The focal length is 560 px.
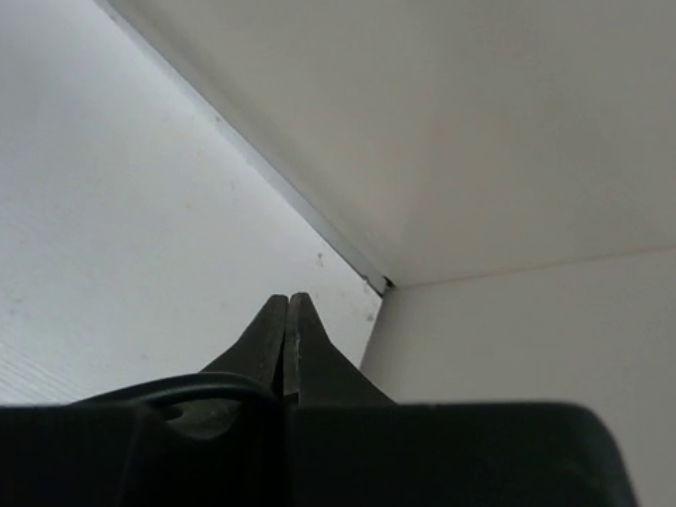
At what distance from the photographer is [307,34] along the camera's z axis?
0.453m

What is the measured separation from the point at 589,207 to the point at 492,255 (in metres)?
0.123

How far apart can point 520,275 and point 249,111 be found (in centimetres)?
33.6

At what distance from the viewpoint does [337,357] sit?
0.100 m

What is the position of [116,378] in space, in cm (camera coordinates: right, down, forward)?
(-16.8, 9.4, 41.5)

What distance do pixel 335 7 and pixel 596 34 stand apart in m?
0.188

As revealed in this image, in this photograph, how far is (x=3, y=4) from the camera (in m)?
0.395

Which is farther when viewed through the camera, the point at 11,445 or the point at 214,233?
the point at 214,233

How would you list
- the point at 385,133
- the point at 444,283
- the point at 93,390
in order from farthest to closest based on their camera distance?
the point at 444,283
the point at 385,133
the point at 93,390

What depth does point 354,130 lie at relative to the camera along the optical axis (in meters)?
0.525

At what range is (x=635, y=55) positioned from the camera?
1.268 ft

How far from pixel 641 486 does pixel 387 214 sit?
330mm

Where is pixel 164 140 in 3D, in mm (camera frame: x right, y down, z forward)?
(-153, -100, 481)

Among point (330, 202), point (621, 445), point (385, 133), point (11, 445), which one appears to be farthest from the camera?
point (330, 202)

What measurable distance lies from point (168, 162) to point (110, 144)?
5.4 cm

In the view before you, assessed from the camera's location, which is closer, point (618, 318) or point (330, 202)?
point (618, 318)

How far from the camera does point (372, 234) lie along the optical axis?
0.647m

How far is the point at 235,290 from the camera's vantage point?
512 mm

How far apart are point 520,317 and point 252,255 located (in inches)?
11.04

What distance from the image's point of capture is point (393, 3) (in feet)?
1.334

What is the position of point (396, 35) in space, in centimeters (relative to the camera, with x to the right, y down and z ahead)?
(4.5, -16.9, 42.8)

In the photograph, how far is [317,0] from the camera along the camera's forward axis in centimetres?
42.4

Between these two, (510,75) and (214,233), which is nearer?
(510,75)
